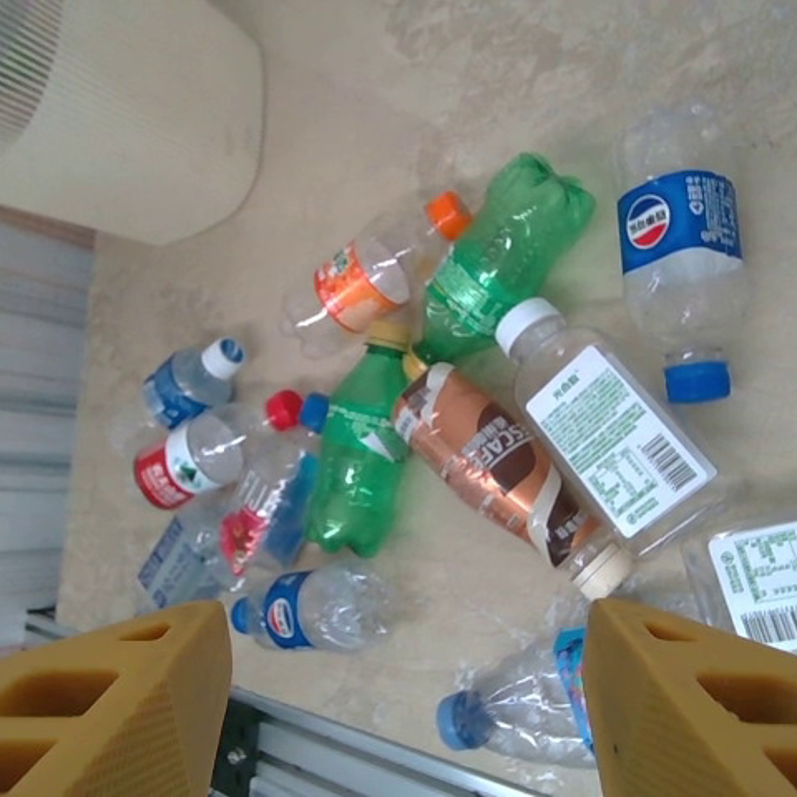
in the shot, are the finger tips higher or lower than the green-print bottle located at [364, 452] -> lower
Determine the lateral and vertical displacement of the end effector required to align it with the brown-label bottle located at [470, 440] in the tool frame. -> right 3.5 cm, down 12.1 cm
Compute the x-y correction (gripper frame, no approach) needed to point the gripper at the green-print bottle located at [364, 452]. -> left 3.0 cm, down 15.6 cm
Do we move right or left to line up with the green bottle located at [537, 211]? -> right
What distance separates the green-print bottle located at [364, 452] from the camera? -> 43.1 cm
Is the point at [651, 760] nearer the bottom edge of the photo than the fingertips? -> yes
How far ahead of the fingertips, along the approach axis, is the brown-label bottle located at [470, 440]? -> 25.7 cm
